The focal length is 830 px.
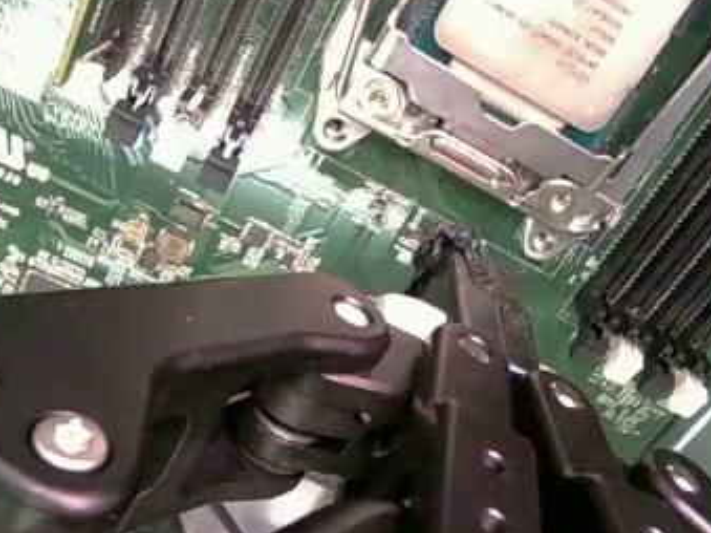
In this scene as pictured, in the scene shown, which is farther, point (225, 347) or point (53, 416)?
point (225, 347)

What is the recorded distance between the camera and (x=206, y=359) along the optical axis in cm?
9.5

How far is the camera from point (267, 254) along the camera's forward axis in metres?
0.208

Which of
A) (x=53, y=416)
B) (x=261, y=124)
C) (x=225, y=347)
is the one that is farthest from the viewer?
(x=261, y=124)

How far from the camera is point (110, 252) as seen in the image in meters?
0.209

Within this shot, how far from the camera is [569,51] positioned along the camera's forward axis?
0.572 ft

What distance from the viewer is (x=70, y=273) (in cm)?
21.2

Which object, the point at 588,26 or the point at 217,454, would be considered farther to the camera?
the point at 588,26

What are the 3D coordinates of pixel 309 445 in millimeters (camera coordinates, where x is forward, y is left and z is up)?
(112, 6, -24)

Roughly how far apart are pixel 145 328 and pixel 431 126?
10.7cm

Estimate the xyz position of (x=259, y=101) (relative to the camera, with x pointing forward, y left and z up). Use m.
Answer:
(0.188, 0.021, 0.036)

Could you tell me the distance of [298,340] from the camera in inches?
4.17

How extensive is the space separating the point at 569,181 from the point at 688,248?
3.6 cm

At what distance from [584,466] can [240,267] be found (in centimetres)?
12.1

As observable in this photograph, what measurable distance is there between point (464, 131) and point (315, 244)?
46mm

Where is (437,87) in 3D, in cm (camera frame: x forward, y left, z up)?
(17.9, -1.7, 3.8)

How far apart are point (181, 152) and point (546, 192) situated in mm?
80

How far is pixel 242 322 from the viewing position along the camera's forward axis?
4.08 inches

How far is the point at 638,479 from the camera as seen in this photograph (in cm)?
11.8

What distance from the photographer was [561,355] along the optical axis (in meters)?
0.217

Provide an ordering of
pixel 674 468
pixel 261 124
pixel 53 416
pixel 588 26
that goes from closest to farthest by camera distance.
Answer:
pixel 53 416 → pixel 674 468 → pixel 588 26 → pixel 261 124

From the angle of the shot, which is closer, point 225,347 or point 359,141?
point 225,347

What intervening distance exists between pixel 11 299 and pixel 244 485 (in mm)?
39
